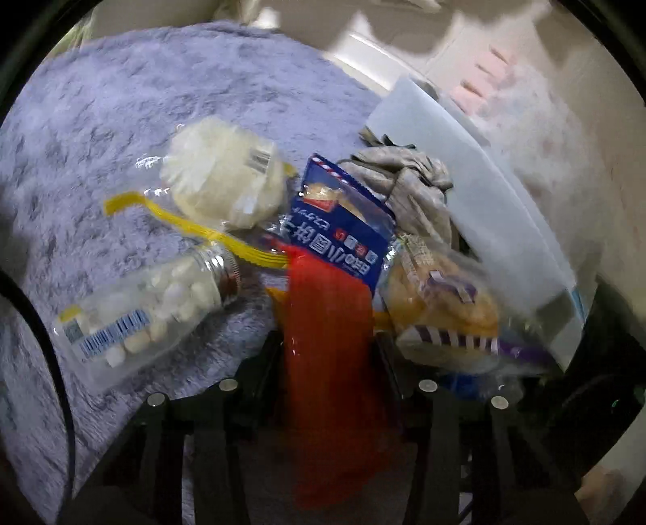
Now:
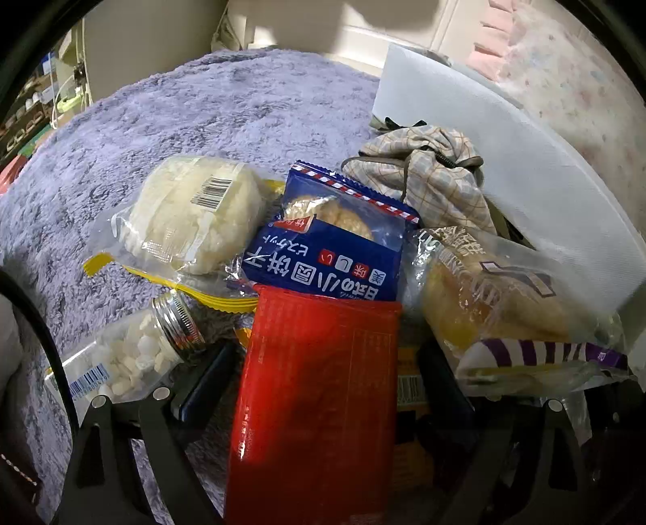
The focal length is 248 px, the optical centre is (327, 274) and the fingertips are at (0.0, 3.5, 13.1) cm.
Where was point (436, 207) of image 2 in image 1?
[411, 214]
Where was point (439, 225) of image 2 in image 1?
[408, 229]
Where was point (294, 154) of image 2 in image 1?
[297, 142]
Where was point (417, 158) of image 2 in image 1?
[406, 174]
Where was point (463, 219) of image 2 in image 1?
[429, 226]
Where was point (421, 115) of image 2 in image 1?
[413, 140]
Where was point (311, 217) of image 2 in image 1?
[334, 201]
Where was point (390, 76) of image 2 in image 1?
[396, 101]
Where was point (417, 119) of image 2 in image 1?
[409, 142]
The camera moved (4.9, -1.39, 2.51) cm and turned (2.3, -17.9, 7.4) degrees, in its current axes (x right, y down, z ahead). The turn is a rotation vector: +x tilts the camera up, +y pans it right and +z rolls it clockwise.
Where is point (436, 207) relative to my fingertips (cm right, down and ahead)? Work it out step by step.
In image 1: (411, 214)
Lens distortion: small
Without the rotation = (411, 214) rotated by (-2.3, 17.9, -7.4) degrees = (499, 198)
Parallax in x = 499 − 436 = 63 px
Pixels from centre = 499 − 327 = 172 px
Depth = (focal length × move right − pixels from centre × move ahead) ÷ parallax = (248 × 4.9 − 172 × 2.51) ÷ 63 = (1215.2 − 431.72) ÷ 63 = 783.48 ÷ 63 = 12.4 cm
Right of the camera ≈ 6.0 cm
Down from the camera ≈ -3.7 cm
From the fingertips = (right, down, depth) − fingertips = (6.0, -3.7, 12.4) − (0.0, 3.5, 13.1) = (6.0, -7.2, -0.7) cm
Is that point where the fingertips would close? no
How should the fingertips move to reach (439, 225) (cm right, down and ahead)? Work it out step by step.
In image 1: (408, 229)
Lens distortion: small
Without the rotation = (408, 229) rotated by (-2.3, 17.9, -7.4) degrees = (498, 215)
Parallax in x = 498 − 439 = 59 px
Pixels from centre = 498 − 327 = 171 px
Depth = (focal length × move right − pixels from centre × move ahead) ÷ parallax = (248 × 4.9 − 171 × 2.51) ÷ 59 = (1215.2 − 429.21) ÷ 59 = 785.99 ÷ 59 = 13.3 cm
Right of the camera ≈ 6.6 cm
Down from the camera ≈ -2.9 cm
From the fingertips = (right, down, depth) − fingertips = (6.6, -2.9, 13.3) − (0.0, 3.5, 13.1) = (6.6, -6.4, 0.2) cm
Is that point where the fingertips would close? no
